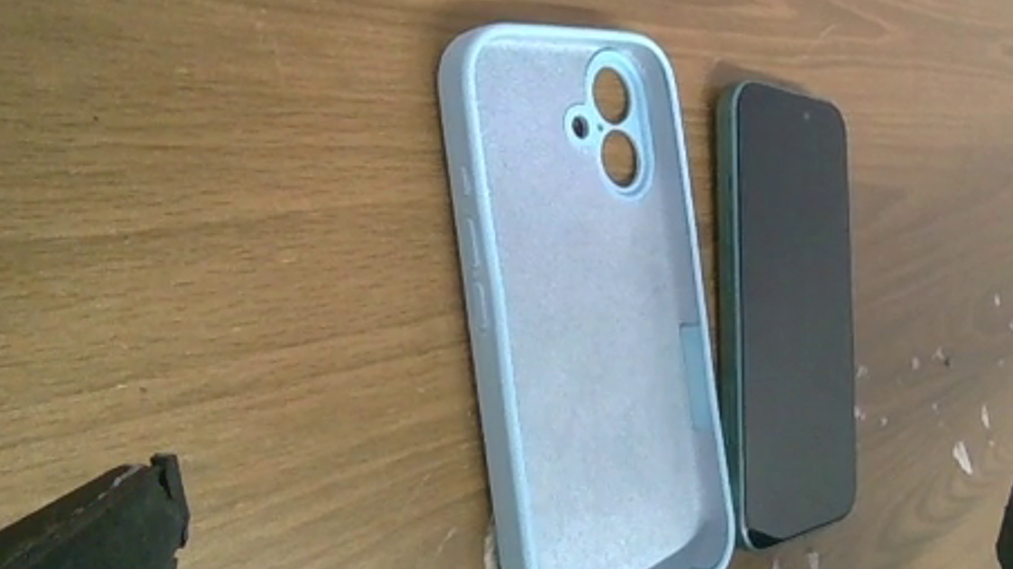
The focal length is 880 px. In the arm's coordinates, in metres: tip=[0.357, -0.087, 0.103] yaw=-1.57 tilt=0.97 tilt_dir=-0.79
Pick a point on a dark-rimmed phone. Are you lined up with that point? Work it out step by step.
Dark-rimmed phone: at (781, 144)
Spot straight below the gripper: (222, 454)
Error right in the image ~ 0.177 m
Error up in the image ~ 0.085 m
Image right, in the arm's axes = (cos(yaw), sin(yaw)) = (cos(-1.57), sin(-1.57)) = (0.001, -1.000)
Image up, in the arm's axes = (-sin(yaw), cos(yaw)) = (1.000, 0.001)
Move = error right * image right + error up * image up = 0.177 * (0.001, -1.000) + 0.085 * (1.000, 0.001) = (0.085, -0.177) m
Goal = tip + move = (0.357, -0.087) + (0.085, -0.177) = (0.442, -0.264) m
Length of the move = sqrt(0.085**2 + (-0.177)**2) = 0.196 m
Lined up (within 0.02 m)? 0.196 >= 0.02, so no
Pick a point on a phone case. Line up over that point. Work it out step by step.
Phone case: at (577, 263)
Spot straight below the gripper: (222, 454)
Error right in the image ~ 0.087 m
Error up in the image ~ 0.040 m
Image right, in the arm's axes = (cos(yaw), sin(yaw)) = (cos(-1.57), sin(-1.57)) = (0.001, -1.000)
Image up, in the arm's axes = (-sin(yaw), cos(yaw)) = (1.000, 0.001)
Move = error right * image right + error up * image up = 0.087 * (0.001, -1.000) + 0.040 * (1.000, 0.001) = (0.040, -0.087) m
Goal = tip + move = (0.357, -0.087) + (0.040, -0.087) = (0.397, -0.174) m
Length of the move = sqrt(0.040**2 + (-0.087)**2) = 0.096 m
Lined up to begin with (within 0.02 m)? 0.096 >= 0.02, so no
